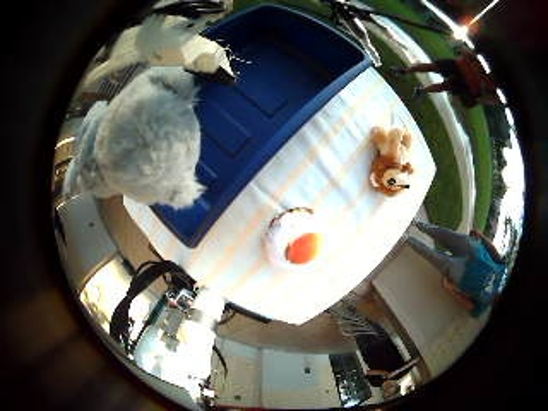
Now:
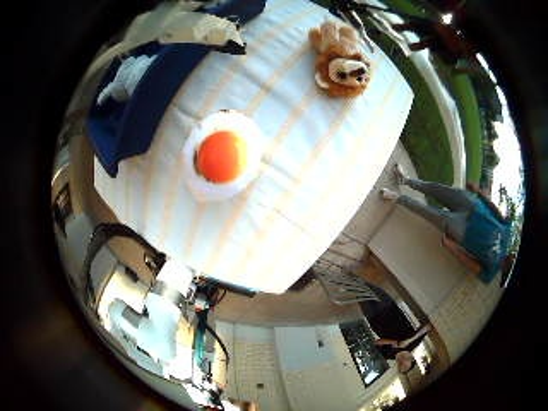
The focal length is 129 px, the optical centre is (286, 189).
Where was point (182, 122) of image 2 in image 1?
[258, 197]
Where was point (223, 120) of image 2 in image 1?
[310, 223]
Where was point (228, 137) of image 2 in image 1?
[312, 237]
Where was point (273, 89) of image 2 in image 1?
[339, 185]
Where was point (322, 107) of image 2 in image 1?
[369, 198]
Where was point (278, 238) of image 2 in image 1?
[314, 287]
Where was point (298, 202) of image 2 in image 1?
[336, 265]
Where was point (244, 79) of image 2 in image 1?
[317, 171]
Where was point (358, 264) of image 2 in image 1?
[360, 299]
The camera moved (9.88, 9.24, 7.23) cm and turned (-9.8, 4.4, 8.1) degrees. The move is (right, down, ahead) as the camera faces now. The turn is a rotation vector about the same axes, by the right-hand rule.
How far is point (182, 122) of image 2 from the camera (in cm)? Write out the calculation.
In image 1: (258, 197)
Lens distortion: too large to triangulate
Depth ≈ 15.7 cm
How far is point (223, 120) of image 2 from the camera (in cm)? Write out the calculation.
In image 1: (310, 223)
Lens distortion: too large to triangulate
Depth ≈ 12.7 cm
